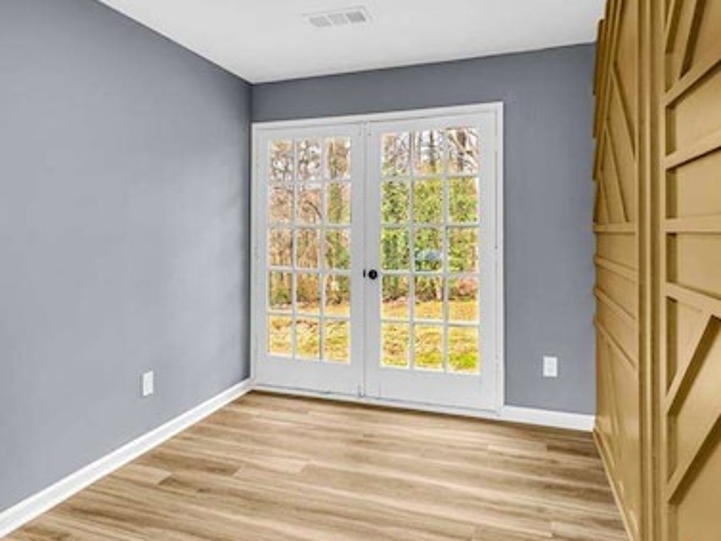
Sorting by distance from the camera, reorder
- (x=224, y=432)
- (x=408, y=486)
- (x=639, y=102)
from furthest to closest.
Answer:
1. (x=224, y=432)
2. (x=408, y=486)
3. (x=639, y=102)

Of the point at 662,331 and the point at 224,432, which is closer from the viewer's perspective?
the point at 662,331

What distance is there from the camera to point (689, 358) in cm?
156

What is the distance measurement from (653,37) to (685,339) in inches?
40.8

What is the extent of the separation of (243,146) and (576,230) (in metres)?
2.54

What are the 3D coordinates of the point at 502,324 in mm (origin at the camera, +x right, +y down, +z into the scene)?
(959, 349, 3706)

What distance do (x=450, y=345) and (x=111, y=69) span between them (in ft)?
9.23

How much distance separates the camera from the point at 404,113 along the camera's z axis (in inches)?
149

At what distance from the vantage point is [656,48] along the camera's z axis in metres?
1.76

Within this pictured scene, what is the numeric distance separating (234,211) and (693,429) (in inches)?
128

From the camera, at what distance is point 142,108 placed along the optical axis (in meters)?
2.97

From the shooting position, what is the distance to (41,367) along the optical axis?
2434 millimetres

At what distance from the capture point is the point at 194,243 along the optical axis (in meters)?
3.55

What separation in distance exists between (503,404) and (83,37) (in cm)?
342

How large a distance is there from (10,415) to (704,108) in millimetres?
2819

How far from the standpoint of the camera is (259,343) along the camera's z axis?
431 centimetres

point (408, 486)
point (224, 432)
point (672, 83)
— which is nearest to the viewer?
point (672, 83)

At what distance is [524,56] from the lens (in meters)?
3.53

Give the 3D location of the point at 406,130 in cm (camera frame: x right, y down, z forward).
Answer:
(33, -105, 383)

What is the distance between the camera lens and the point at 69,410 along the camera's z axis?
262 centimetres

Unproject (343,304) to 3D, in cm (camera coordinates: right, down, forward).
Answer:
(-15, 25, 408)

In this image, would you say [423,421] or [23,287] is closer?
[23,287]

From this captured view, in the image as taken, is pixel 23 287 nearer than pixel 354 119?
Yes
